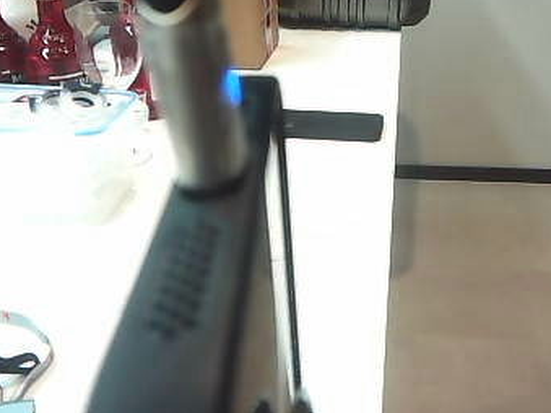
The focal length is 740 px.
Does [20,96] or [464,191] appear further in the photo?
[464,191]

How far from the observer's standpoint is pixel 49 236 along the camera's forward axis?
0.815m

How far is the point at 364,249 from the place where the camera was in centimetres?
76.5

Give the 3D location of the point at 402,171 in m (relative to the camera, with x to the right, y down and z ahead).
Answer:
(0.423, -0.116, 2.438)

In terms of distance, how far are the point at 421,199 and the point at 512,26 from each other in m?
0.608

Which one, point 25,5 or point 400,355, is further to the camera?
point 400,355

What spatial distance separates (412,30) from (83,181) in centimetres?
160.2

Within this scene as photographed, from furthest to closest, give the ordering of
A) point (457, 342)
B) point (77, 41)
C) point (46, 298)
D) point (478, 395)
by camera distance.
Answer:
point (457, 342), point (478, 395), point (77, 41), point (46, 298)

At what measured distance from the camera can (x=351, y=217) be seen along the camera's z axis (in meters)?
0.823

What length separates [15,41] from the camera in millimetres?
1000

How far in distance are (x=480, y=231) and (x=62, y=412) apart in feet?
5.751

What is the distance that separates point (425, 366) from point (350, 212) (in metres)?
0.960

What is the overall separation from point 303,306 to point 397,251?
4.743 ft

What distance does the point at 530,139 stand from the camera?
229.3 cm

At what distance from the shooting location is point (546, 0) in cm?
205.7

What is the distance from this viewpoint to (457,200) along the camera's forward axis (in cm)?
233.5

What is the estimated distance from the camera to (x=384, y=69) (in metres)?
1.259

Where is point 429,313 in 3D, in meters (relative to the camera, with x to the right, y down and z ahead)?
(0.386, 0.265, 1.853)

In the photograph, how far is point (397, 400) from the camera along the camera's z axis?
160.4 centimetres

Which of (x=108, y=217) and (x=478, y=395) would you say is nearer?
(x=108, y=217)

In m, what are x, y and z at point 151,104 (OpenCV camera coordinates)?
(-0.181, -0.150, 1.087)

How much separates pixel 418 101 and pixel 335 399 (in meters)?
1.826

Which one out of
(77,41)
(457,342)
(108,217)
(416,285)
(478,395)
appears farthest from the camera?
(416,285)
